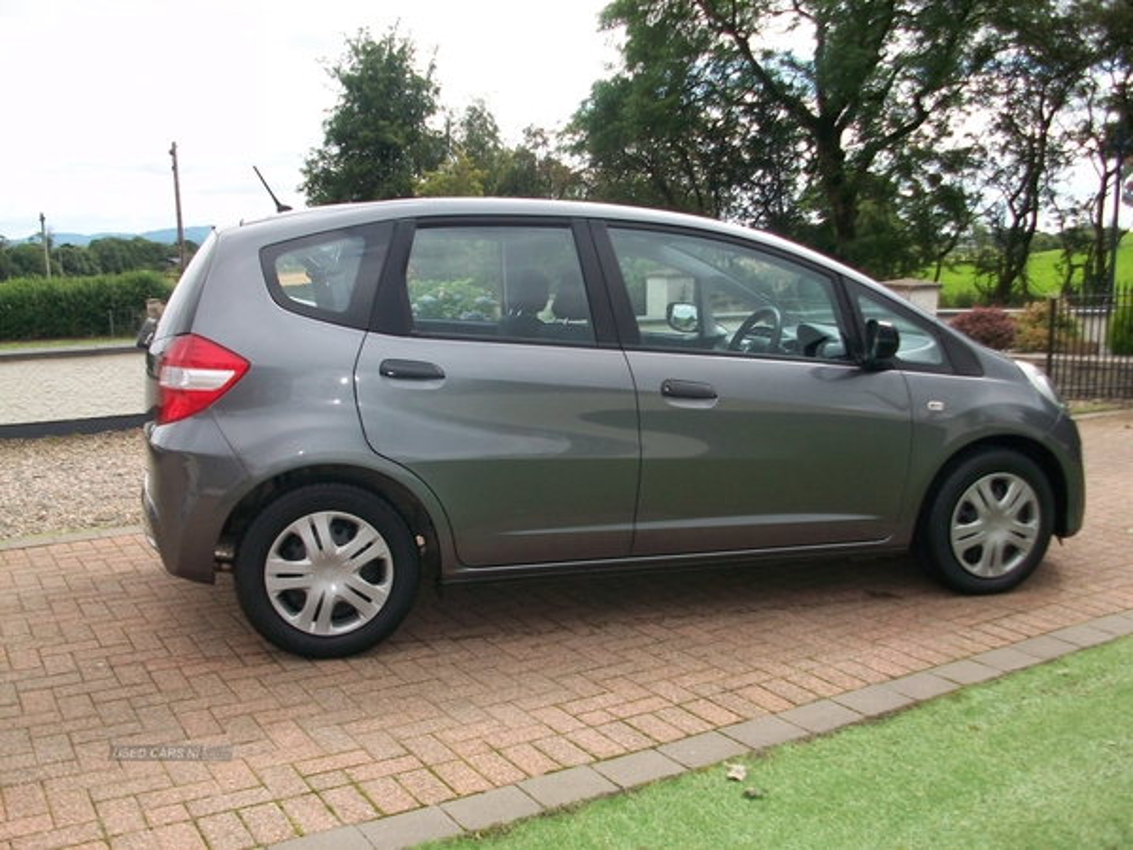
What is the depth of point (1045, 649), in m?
4.652
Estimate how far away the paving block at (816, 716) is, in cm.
391.6
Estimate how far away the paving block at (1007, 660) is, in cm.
450.0
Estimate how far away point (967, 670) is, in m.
4.352
